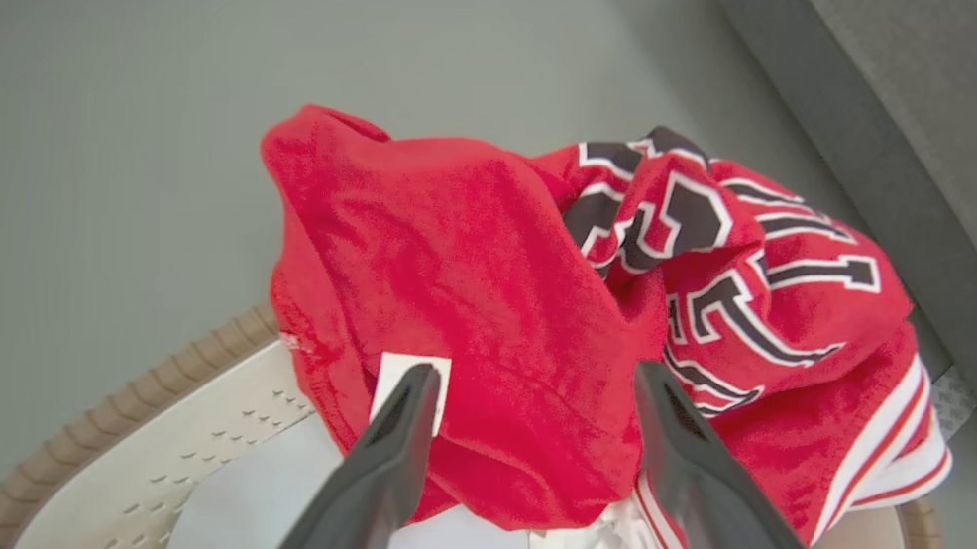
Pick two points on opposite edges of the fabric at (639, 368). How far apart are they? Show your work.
Physical size ≈ 22.3 cm
Edge pixels: (284, 204), (914, 496)
Size in pixels = √((914 - 284)² + (496 - 204)²) = 694 px
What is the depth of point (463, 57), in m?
0.371
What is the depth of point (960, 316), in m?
0.302
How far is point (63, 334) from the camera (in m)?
0.270
